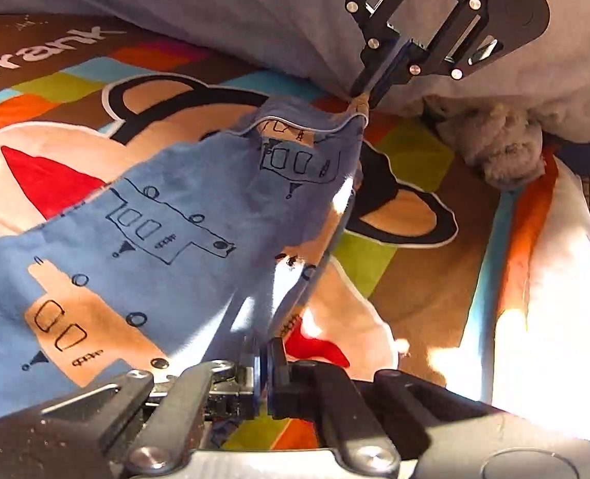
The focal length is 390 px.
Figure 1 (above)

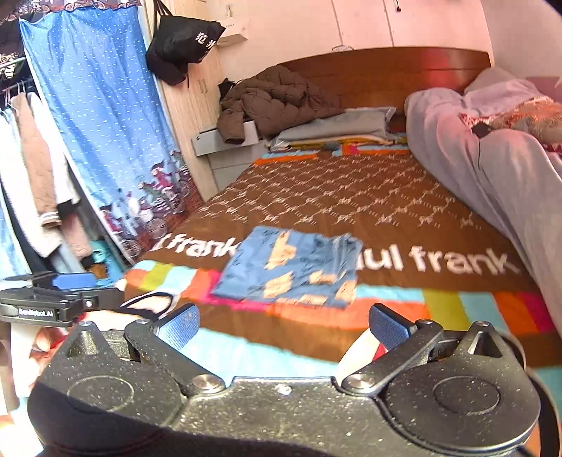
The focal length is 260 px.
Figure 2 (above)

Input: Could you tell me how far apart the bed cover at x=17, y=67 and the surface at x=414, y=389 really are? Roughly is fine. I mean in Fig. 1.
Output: 0.48 m.
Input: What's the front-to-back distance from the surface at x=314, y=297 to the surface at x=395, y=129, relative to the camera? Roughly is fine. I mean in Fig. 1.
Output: 0.21 m.
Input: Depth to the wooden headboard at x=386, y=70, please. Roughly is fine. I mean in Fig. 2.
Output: 1.28 m.
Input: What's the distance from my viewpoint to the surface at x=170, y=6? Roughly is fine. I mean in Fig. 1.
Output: 0.38 m.
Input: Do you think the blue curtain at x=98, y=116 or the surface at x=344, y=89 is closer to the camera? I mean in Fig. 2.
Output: The blue curtain at x=98, y=116.
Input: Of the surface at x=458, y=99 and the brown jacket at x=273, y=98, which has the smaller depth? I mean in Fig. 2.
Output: The surface at x=458, y=99.
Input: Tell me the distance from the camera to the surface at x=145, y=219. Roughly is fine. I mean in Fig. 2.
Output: 1.04 m.
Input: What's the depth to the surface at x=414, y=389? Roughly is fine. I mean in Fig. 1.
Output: 0.09 m.
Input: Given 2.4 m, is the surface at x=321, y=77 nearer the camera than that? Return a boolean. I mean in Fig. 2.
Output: True
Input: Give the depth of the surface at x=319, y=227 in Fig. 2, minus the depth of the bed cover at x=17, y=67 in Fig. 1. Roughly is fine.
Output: 0.28 m.
